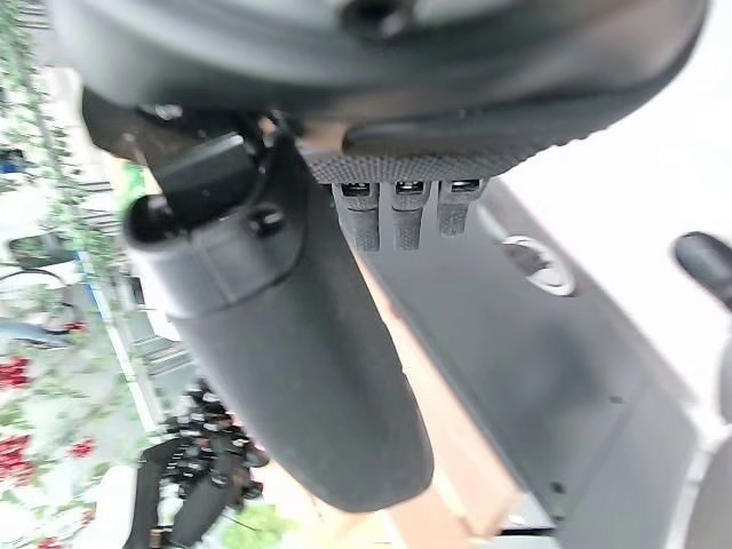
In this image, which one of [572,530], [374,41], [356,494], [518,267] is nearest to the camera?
[374,41]

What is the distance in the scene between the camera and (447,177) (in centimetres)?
8.9

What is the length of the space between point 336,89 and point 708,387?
71.2 cm

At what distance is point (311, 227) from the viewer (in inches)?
2.50

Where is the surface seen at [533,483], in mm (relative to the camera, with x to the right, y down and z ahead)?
(183, 213, 367)

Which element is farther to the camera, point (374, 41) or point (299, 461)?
point (299, 461)

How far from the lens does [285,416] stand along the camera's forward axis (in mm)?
75

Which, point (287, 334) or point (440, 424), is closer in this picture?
point (287, 334)

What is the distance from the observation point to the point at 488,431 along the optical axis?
1.254 feet

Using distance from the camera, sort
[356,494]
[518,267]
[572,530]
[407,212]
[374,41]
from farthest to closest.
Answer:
[518,267]
[572,530]
[407,212]
[356,494]
[374,41]

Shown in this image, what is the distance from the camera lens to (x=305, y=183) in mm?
63

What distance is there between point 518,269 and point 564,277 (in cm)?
10.2

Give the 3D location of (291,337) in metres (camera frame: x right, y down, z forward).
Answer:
(-0.014, 0.010, 0.066)

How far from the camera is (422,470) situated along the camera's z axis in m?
0.10

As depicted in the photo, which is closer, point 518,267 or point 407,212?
point 407,212

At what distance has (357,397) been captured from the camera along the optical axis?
77 mm

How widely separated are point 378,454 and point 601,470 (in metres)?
0.46

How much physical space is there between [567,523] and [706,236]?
424 millimetres

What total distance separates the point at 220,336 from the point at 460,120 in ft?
0.18

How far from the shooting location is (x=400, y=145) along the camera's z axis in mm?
62

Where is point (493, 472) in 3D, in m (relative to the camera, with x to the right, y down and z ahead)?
(0.138, 0.199, 0.362)

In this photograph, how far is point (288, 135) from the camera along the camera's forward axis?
6.1cm

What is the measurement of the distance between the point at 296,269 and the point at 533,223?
65.8 cm
